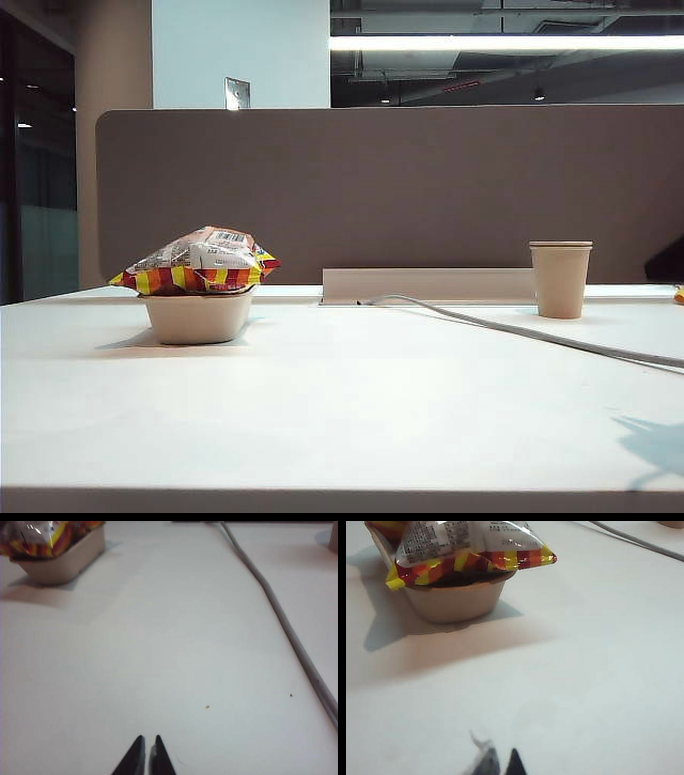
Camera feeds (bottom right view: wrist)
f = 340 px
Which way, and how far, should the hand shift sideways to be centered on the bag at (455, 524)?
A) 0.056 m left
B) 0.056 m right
A
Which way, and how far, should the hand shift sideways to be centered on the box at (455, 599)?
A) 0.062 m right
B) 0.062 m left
B
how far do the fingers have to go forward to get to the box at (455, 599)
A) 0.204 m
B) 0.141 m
A
